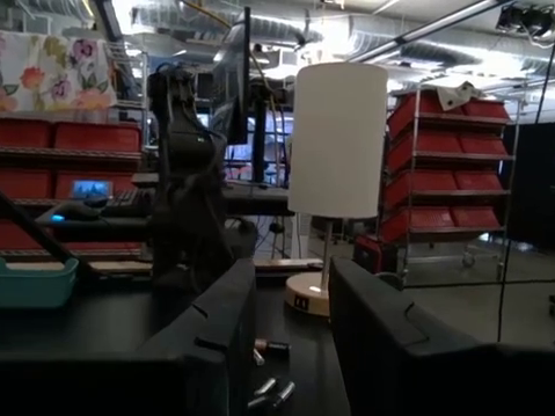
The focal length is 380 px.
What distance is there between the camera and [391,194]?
11.472ft

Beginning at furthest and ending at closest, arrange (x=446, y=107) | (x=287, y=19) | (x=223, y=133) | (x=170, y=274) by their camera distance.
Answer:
(x=287, y=19) > (x=446, y=107) > (x=223, y=133) > (x=170, y=274)

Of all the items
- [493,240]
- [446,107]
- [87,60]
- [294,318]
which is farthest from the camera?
[493,240]

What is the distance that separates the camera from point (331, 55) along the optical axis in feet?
16.622

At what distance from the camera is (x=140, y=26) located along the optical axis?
4.436 meters

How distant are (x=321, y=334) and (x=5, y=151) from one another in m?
2.434

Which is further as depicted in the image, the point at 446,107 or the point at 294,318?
the point at 446,107

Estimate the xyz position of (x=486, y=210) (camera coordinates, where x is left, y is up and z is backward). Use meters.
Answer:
(-1.919, -0.023, -3.628)

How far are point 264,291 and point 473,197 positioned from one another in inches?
131.97

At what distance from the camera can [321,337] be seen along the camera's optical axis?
56.9 cm

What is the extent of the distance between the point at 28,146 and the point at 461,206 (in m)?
3.523

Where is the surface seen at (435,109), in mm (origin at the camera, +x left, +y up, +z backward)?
(-1329, 836, -3306)

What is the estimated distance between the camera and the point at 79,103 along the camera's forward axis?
2.244 meters

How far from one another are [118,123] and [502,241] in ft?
11.773

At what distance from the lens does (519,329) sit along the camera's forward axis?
8.316ft

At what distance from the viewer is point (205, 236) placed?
0.509m

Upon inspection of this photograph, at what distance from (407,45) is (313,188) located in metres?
4.808

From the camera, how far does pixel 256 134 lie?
1504 mm

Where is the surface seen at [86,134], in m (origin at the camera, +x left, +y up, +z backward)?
(1.250, 0.476, -2.366)

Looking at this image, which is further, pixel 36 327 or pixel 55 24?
pixel 55 24

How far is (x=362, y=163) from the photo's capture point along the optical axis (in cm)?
63.2

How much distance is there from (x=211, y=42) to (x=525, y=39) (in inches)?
157.34

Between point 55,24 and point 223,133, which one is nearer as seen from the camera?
point 223,133
